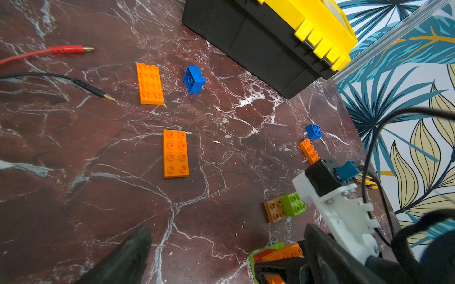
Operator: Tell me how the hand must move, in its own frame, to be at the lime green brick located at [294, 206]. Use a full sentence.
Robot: The fingertips will meet the lime green brick located at [294, 206] after a gripper-frame move of 11.5 centimeters to the right, 12.5 centimeters down and 13.1 centimeters forward.
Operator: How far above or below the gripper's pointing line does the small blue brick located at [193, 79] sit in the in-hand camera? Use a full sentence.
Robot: In the wrist view, the vertical jog that puts the tool tip in line with the small blue brick located at [193, 79] is 5.4 centimeters up.
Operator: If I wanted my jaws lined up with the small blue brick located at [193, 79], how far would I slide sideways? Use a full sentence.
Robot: To be in line with the small blue brick located at [193, 79], the fingertips should slide 5.7 centimeters to the left.
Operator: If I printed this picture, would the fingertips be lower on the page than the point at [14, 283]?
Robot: No.
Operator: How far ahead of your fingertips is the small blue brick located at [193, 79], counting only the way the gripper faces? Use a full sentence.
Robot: Projected onto the approach axis, the distance from the fingertips to the small blue brick located at [193, 79] comes to 22.5 centimeters.
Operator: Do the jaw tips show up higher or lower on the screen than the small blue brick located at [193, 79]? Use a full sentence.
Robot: In the picture, the jaw tips appear lower than the small blue brick located at [193, 79].
